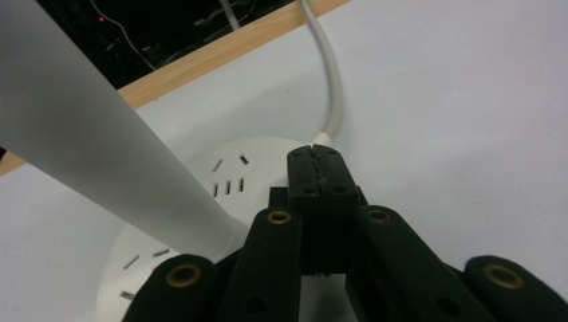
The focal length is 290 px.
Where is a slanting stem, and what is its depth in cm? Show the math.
Pixel: (101, 149)
Endpoints: (59, 180), (133, 110)
Span in the image = sqrt((133 - 59)**2 + (180 - 110)**2) = 102 px
Actual span ~ 2.1 cm
Distance = focal length * actual span / span in the image = 290 * 2.1 / 102 = 6.0 cm
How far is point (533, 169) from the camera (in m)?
0.12
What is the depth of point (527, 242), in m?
0.11
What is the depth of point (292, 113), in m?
0.19
